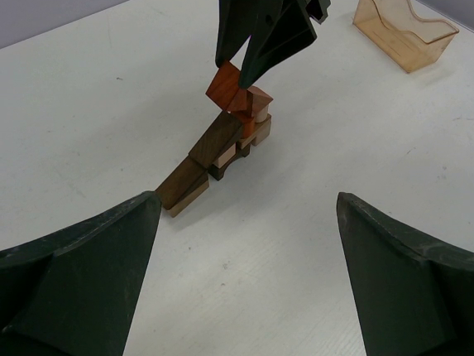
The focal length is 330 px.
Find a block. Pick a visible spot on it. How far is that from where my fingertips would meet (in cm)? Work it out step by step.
Where the fingertips would meet: at (246, 199), depth ≈ 14.9 cm
Block: at (225, 131), depth ≈ 36.1 cm
Ahead = object depth - fingertip depth = 36.1 - 14.9 = 21.2 cm
Right of the fingertips ≈ -3.1 cm
Down from the fingertips ≈ -5.2 cm
Distance = √(ahead² + right² + down²) = √(21.2² + (-3.1)² + (-5.2)²) = 22.0 cm
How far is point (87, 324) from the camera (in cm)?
8.9
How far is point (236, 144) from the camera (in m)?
0.407
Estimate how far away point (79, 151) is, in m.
0.424
